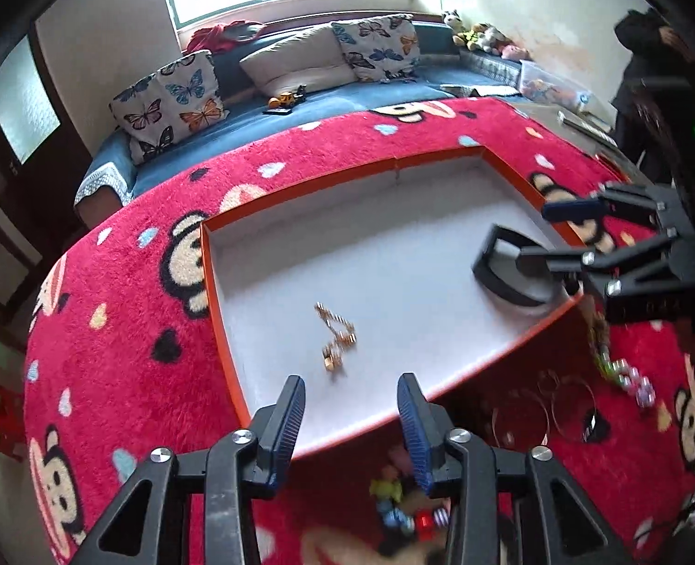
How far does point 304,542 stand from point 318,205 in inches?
10.17

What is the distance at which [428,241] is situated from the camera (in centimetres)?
22.6

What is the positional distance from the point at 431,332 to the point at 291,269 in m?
0.11

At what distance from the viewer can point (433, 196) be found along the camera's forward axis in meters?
0.26

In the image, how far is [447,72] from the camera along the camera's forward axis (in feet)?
4.83

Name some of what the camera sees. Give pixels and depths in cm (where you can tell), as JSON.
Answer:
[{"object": "gold chain", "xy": [338, 332]}, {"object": "white floor", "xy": [397, 273], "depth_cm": 21.0}, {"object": "pale bead bracelet", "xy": [629, 379]}, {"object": "person", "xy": [651, 78]}, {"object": "black wristband", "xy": [508, 273], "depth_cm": 20.8}, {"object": "colourful bead bracelet", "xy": [410, 509]}]

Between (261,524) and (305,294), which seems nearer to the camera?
(261,524)

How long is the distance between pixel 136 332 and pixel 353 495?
21.8 centimetres

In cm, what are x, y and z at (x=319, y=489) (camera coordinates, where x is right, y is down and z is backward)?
(-1.7, 11.9, -13.3)

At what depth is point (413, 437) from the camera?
3.25 inches

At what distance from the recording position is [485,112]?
382 mm

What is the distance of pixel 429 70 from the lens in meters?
1.48

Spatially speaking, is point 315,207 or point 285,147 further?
point 285,147

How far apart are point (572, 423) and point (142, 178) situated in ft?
4.90

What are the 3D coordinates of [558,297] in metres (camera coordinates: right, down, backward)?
(0.178, 0.008, -0.193)

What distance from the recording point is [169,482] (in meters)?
0.05

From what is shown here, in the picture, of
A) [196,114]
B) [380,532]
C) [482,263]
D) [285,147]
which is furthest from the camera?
[196,114]

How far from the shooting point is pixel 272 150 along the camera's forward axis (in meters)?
0.33
